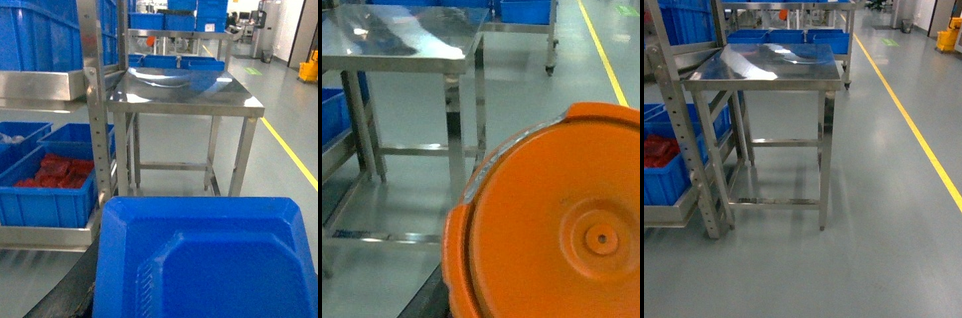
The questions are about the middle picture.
Report the depth value at the surface at (572, 154). Answer in cm. Answer: 6.6
Given 4 centimetres, is the surface at (539, 156) nearer the camera than that? Answer: No
Range to the round orange cap @ (608, 248), in cm? Answer: 6.6
Of the surface at (617, 175) and the surface at (462, 32), which one is farther from the camera? Answer: surface at (462, 32)
Estimate how far from the lens the surface at (448, 266) is. Answer in cm. Answer: 6.9
Camera distance of the surface at (591, 232), in cm? Answer: 6.7
